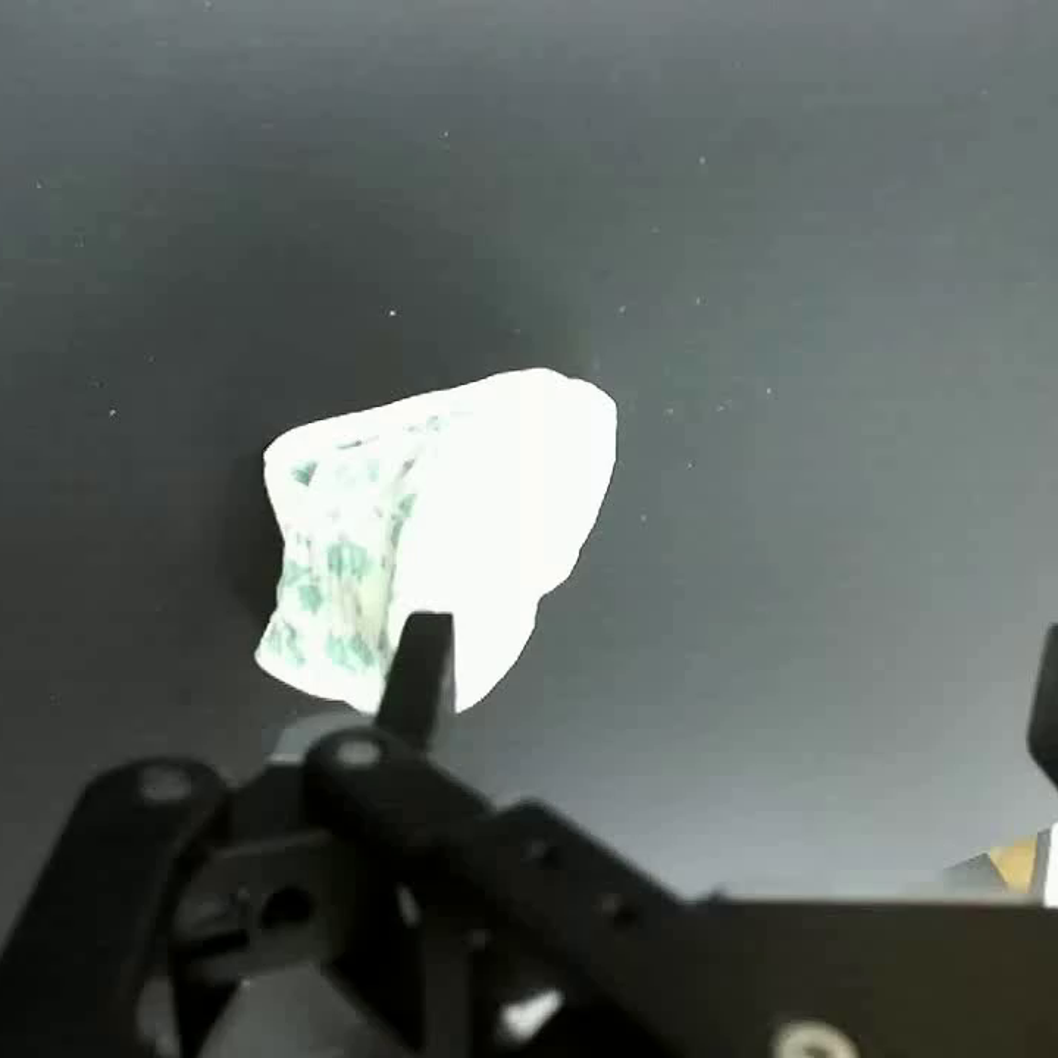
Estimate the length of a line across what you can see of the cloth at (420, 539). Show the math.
Physical size ≈ 13.6 cm
Edges: (280, 533), (581, 546)
Size in pixels = √((581 − 280)² + (546 − 533)²) = 301 px
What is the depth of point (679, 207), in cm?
46.0
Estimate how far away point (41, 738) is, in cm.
50.8
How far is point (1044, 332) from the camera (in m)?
0.541
